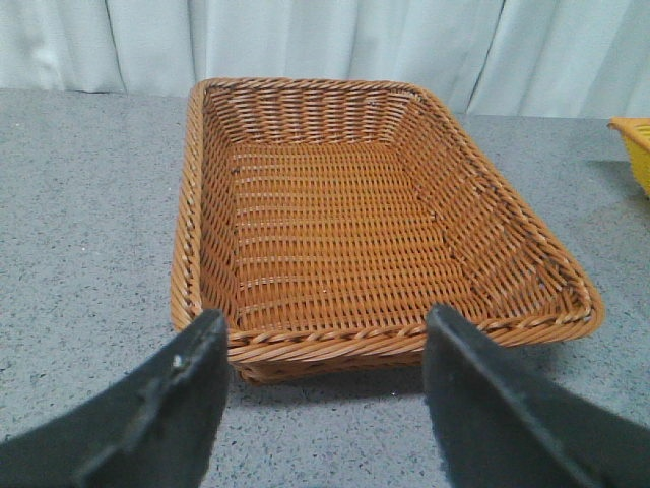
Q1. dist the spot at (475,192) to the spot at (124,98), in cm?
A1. 40.8cm

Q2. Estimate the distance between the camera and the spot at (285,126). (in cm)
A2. 50.7cm

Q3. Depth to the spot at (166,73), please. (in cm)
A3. 57.2cm

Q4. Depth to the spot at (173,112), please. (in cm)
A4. 56.1cm

